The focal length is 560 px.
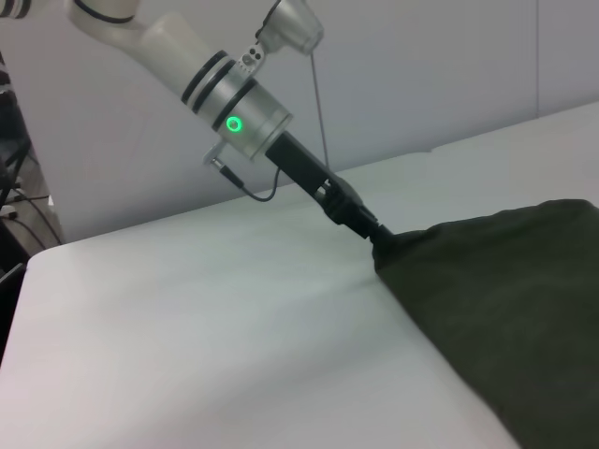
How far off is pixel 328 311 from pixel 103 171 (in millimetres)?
447

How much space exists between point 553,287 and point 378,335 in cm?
15.5

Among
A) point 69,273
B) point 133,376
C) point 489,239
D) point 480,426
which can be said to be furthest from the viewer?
point 69,273

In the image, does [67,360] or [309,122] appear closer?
[67,360]

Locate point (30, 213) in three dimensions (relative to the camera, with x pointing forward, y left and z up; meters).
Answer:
(1.875, 0.899, 0.040)

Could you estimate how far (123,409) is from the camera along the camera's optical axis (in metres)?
0.436

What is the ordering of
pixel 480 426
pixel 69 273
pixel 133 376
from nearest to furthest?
pixel 480 426 → pixel 133 376 → pixel 69 273

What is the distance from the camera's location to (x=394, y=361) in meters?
0.429

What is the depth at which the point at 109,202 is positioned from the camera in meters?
0.818

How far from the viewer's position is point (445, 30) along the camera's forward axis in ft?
2.875

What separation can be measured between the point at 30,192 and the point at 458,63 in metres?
1.588

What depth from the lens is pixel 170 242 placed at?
2.404 ft

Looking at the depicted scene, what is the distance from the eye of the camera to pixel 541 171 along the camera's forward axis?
74.3 cm

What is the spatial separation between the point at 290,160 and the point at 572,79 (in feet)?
2.208

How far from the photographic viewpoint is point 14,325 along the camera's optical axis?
0.592 m

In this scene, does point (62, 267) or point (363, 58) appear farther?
point (363, 58)

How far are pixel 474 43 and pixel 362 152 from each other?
0.243 m

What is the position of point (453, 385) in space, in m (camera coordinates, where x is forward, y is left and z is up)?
(0.392, -0.102, -0.110)

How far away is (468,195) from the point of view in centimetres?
70.6

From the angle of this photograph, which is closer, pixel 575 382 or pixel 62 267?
pixel 575 382

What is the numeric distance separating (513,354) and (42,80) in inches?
25.66

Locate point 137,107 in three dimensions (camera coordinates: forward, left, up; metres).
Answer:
(0.782, 0.230, 0.163)

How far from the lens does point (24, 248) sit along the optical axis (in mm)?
1916
